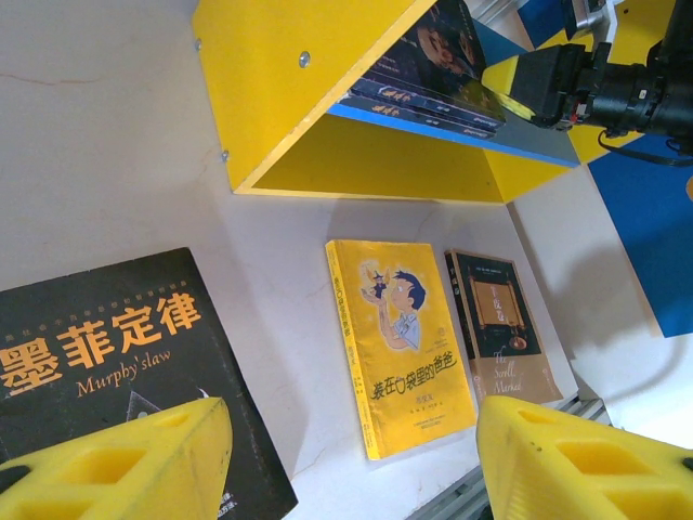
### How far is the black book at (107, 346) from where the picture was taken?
~27.0 centimeters

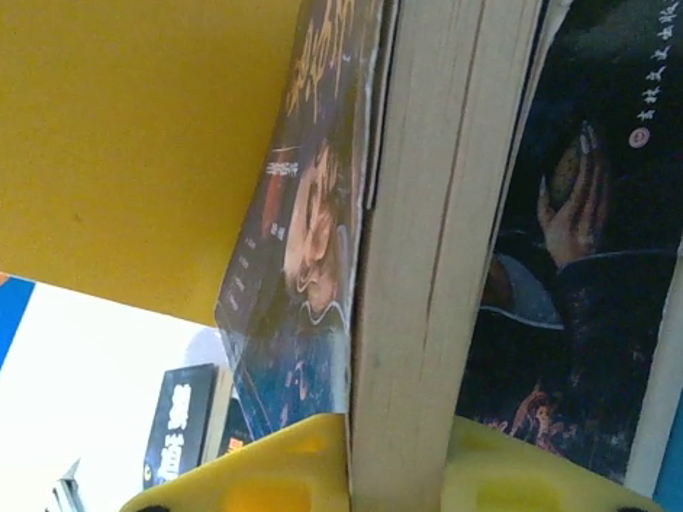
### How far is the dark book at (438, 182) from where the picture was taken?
~6.0 centimeters

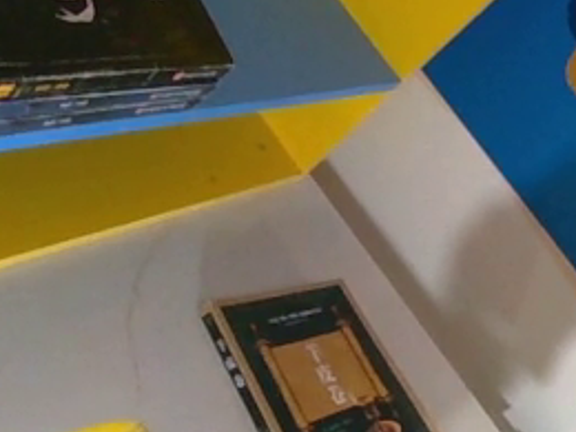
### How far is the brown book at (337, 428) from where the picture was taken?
~62.1 centimeters

